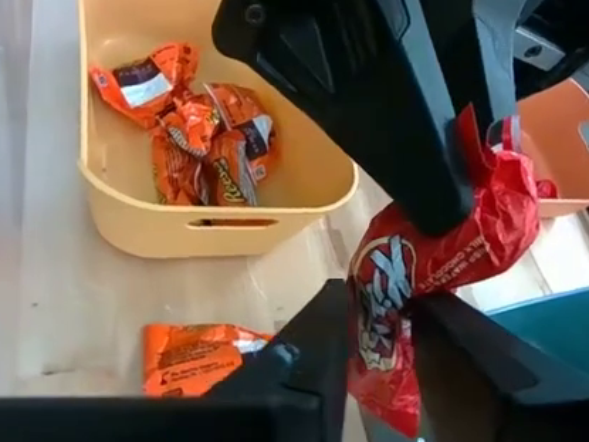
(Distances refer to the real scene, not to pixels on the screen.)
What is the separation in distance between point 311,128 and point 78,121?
146 millimetres

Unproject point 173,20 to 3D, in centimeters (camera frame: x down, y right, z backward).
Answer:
(-14.5, -8.6, -34.6)

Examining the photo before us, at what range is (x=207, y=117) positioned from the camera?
0.29 m

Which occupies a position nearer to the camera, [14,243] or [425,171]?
[425,171]

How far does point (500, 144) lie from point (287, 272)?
0.743ft

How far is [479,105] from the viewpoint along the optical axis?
99mm

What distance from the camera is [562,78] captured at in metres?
0.17

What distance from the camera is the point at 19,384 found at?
0.23m

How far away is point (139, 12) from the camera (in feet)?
1.10

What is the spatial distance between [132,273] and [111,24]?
7.04 inches

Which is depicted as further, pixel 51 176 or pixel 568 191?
pixel 568 191

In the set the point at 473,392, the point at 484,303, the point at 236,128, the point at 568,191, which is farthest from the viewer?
the point at 568,191

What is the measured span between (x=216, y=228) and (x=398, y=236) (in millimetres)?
156

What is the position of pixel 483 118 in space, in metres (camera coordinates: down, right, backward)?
(-0.022, 0.041, -0.096)

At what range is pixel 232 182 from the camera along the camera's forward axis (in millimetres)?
290

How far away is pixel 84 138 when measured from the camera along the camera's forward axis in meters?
0.24

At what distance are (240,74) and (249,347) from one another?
21.9 centimetres

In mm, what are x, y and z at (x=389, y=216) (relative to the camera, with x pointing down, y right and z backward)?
(-1, 21, -102)

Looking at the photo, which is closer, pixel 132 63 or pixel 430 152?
pixel 430 152

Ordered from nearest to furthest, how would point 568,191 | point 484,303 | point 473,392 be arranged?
point 473,392, point 484,303, point 568,191

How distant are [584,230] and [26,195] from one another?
1.655 ft

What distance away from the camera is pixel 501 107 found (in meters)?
0.10

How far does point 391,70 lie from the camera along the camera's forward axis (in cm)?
9.1
